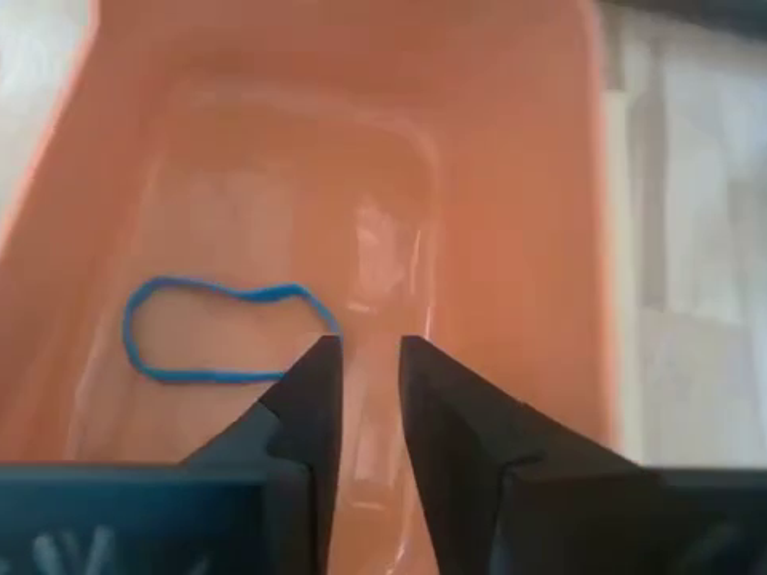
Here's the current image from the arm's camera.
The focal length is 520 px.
**Question:** Give the along-axis distance from the fingertip plane to the orange bin near [508, 240]. Measure in centimeters.
**Answer:** 6.2

**Question:** Should the jaws be shifted right to match up with the orange bin near [508, 240]?
**Answer:** Yes

**Question:** Up or down from the gripper's aim in the wrist cam: how far to the orange bin near [508, 240], in centimeters? Positive means down.
**Answer:** -1.2

